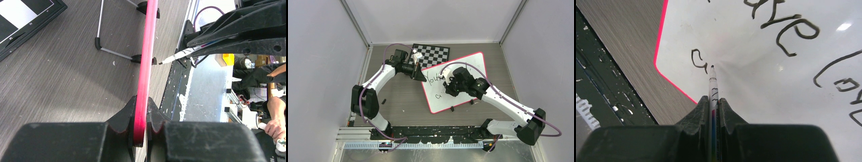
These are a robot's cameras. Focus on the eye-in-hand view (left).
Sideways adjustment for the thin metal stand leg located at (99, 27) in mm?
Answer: 92 millimeters to the left
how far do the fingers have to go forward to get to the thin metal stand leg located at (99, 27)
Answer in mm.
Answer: 214 millimeters
